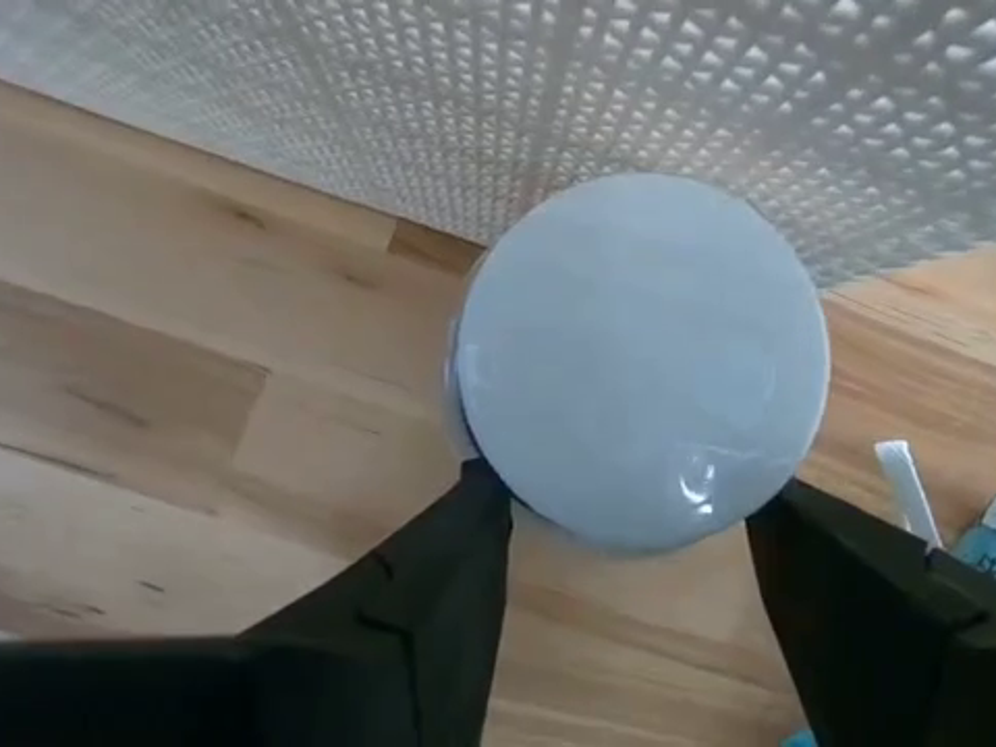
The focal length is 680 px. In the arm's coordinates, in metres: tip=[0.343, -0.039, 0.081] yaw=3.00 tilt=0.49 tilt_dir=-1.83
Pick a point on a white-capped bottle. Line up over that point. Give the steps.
White-capped bottle: pixel (642, 357)
Where the gripper would land: (641, 492)
Gap right in the picture: about -0.004 m
Gap up in the picture: about 0.019 m
Picture right, in the arm's axes = (cos(yaw), sin(yaw)) = (cos(3.00), sin(3.00)) = (-0.990, 0.141)
Picture up, in the arm's axes = (-sin(yaw), cos(yaw)) = (-0.141, -0.990)
Move = gap right * picture right + gap up * picture up = -0.004 * (-0.990, 0.141) + 0.019 * (-0.141, -0.990) = (0.001, -0.019) m
New position = tip + move = (0.343, -0.039) + (0.001, -0.019) = (0.344, -0.058) m
Length of the move = sqrt(0.001^2 + (-0.019)^2) = 0.019 m
Lined up to begin with (within 0.02 m)? 0.019 < 0.02, so yes
